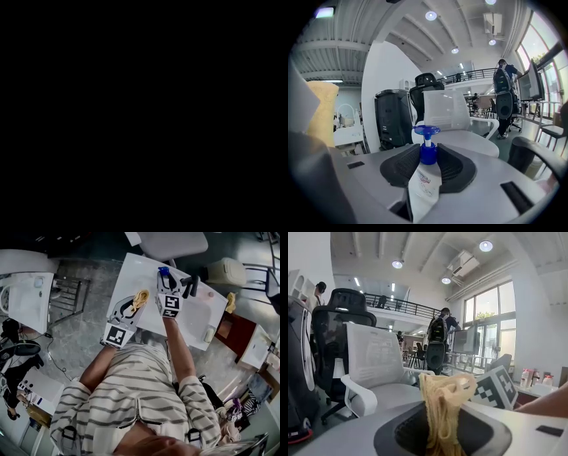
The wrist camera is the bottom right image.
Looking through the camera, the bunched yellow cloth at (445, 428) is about 3 inches away.
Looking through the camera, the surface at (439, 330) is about 67 inches away.
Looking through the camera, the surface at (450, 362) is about 101 inches away.
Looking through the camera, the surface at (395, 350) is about 33 inches away.
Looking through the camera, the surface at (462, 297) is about 222 inches away.
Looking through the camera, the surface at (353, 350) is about 21 inches away.
